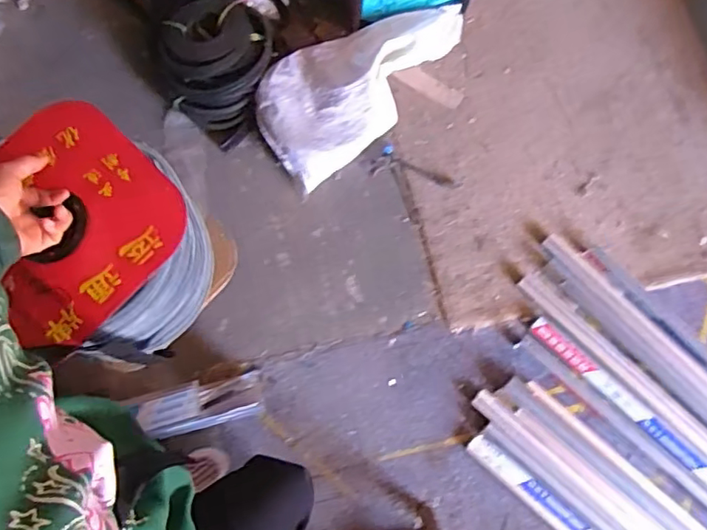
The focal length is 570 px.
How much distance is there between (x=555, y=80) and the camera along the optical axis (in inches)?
72.60

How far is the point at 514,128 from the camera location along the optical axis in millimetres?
1786

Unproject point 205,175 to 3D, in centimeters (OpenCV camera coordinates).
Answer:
(-45.0, -27.3, 170.3)

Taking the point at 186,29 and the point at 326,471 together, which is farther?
the point at 186,29

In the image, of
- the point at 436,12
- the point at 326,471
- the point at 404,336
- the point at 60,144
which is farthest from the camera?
the point at 436,12

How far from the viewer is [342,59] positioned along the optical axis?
168.7 centimetres

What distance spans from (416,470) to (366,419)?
0.587 ft

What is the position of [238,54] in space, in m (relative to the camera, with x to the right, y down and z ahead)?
(-0.328, -0.601, 1.607)

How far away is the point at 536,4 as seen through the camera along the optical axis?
1.911m

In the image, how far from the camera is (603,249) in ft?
5.394

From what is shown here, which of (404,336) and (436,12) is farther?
(436,12)

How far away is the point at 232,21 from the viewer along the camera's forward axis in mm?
1675

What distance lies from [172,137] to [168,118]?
5.7 cm

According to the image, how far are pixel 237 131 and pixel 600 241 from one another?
112.9cm

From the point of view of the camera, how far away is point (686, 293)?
166.7cm

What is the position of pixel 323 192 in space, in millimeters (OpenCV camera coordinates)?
(-90, -212, 1654)

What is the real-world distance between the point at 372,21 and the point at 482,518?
1.451 m

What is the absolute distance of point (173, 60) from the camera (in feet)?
5.327

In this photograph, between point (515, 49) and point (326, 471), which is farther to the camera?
point (515, 49)

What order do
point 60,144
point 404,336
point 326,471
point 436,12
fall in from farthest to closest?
point 436,12
point 404,336
point 326,471
point 60,144

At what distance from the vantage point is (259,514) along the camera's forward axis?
0.760 metres

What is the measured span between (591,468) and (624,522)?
0.459 feet

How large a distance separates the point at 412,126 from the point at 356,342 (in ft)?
2.288
